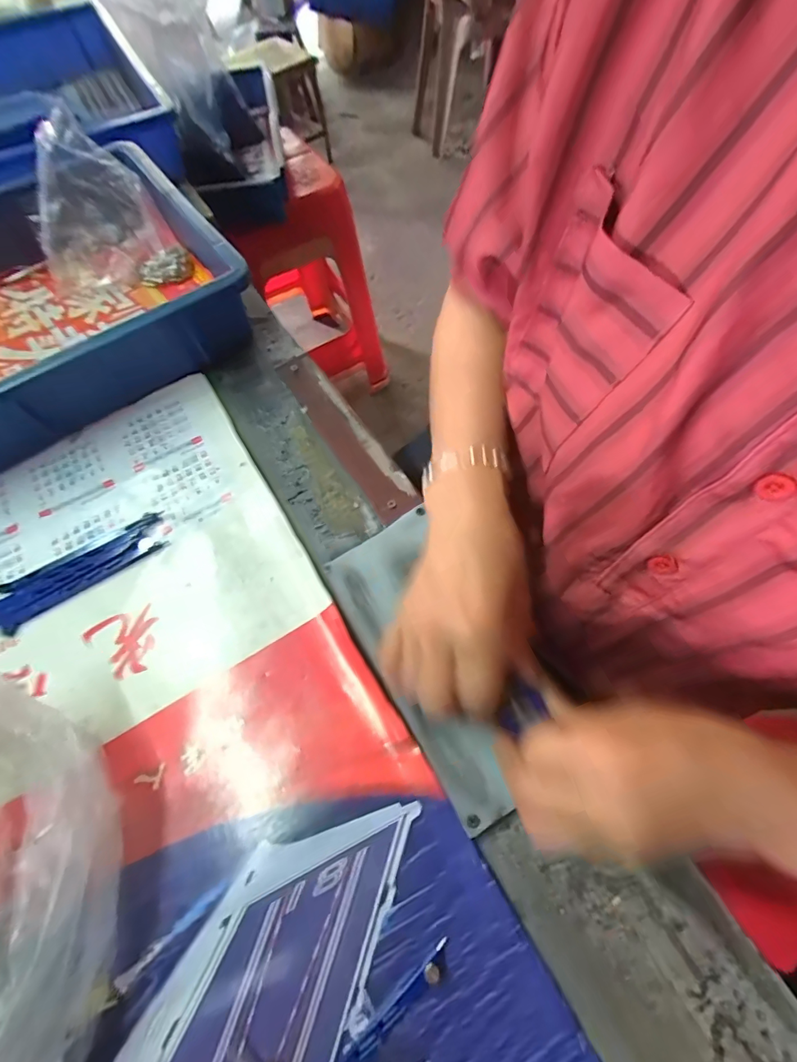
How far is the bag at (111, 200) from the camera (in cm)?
44.7
